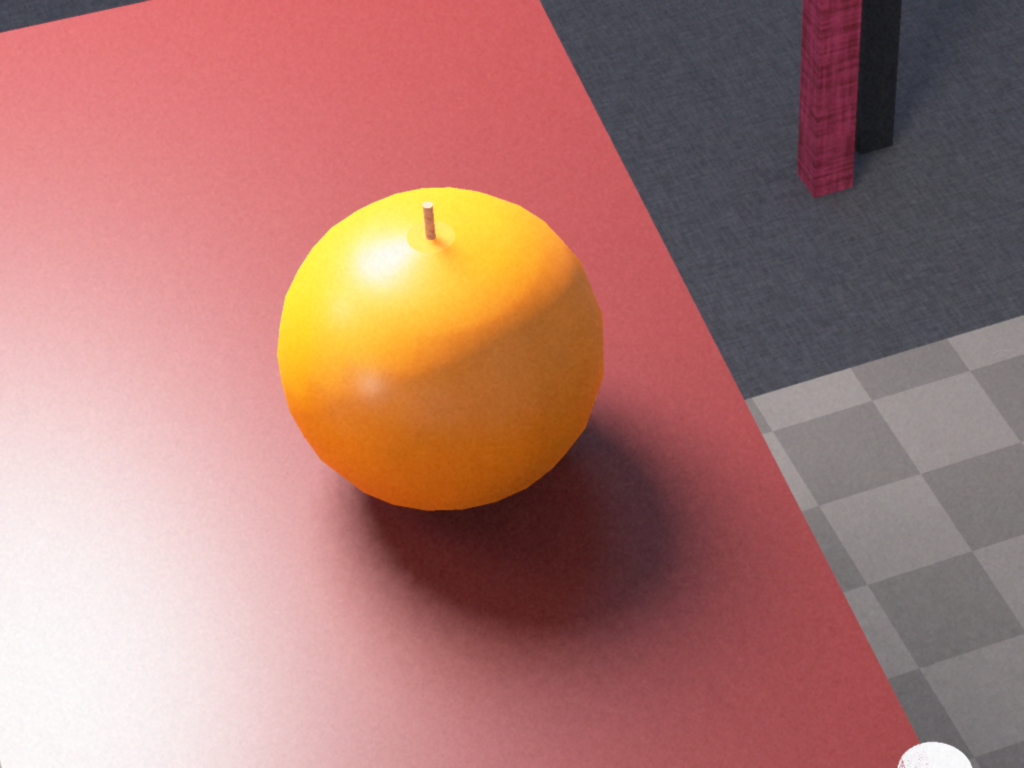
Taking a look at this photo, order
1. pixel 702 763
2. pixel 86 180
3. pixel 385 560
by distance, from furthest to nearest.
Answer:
pixel 86 180
pixel 385 560
pixel 702 763

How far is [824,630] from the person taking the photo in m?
0.65

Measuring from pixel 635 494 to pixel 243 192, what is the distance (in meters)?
0.17

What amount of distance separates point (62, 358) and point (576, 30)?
5.597 feet

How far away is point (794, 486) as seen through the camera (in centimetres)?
110.8

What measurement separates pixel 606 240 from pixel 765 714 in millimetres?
172

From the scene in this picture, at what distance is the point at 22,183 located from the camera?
78.2 centimetres

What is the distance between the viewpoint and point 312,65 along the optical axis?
2.673 ft

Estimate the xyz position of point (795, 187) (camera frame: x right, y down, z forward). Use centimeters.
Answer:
(23.6, -16.4, 223.1)

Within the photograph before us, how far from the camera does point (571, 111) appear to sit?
793 millimetres

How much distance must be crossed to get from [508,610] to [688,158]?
1633 millimetres

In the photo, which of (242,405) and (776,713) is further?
(242,405)

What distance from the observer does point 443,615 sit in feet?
2.16

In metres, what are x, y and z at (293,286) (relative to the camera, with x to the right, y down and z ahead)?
(-0.054, -0.024, 0.660)

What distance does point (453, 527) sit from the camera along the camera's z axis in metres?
0.68

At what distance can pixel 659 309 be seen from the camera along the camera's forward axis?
2.397 feet

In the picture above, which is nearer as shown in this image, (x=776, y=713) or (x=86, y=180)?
(x=776, y=713)

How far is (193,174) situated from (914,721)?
0.39m

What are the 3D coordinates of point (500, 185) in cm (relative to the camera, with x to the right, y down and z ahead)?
(-0.3, -5.7, 77.1)

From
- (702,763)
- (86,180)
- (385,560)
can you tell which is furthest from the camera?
(86,180)

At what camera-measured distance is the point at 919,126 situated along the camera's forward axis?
7.475 ft
